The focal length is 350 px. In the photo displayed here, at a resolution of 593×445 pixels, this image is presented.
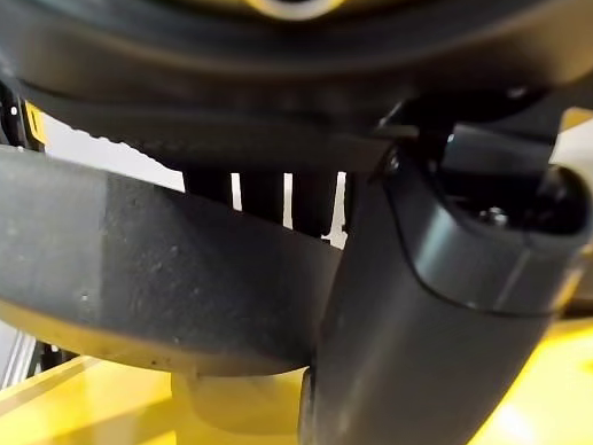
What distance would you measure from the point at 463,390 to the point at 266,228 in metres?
0.057

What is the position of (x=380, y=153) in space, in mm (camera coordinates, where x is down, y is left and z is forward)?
(-13, -16, 69)

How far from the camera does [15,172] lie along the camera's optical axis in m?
0.078

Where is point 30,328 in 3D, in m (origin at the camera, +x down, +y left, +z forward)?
(0.026, 0.066, 0.084)

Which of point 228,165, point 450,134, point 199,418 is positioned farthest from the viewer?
point 199,418

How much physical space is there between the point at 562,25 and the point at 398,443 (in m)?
0.081

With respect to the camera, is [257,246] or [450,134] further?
[257,246]

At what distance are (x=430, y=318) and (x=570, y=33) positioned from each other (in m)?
0.046

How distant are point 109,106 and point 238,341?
5.8 centimetres

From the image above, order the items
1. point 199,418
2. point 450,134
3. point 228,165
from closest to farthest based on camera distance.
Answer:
point 450,134
point 228,165
point 199,418

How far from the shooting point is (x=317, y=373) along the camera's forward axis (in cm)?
8.3

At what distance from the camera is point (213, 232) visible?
0.279 ft

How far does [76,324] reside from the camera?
0.249 ft

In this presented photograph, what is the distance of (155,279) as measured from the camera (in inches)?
3.14

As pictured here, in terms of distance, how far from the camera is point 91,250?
7.7 centimetres

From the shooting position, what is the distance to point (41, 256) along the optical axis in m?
0.076

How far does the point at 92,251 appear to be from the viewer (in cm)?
7.7

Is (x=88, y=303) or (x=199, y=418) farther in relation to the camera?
(x=199, y=418)

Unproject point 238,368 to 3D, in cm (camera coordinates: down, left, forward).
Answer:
(3.9, 1.6, 9.0)

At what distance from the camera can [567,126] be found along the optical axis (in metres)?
0.060

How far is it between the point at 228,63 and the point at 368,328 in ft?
0.175

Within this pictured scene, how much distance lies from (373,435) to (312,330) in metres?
0.029

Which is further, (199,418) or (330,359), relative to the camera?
(199,418)
